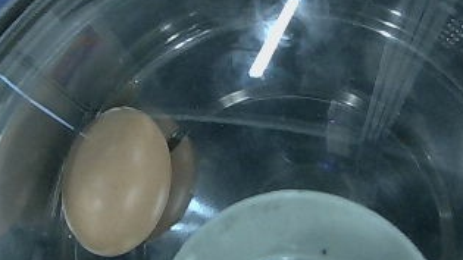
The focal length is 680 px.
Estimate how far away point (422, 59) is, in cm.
24.8
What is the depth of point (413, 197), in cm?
27.5
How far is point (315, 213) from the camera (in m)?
0.159
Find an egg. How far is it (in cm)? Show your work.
Position in the image: (119, 169)
Opposite edges: (116, 107), (116, 254)
Span in pixels = 254 - 107 = 147 px
Actual span: about 5.8 cm
Depth = focal length * actual span / span in pixels = 680 * 5.8 / 147 = 26.8 cm
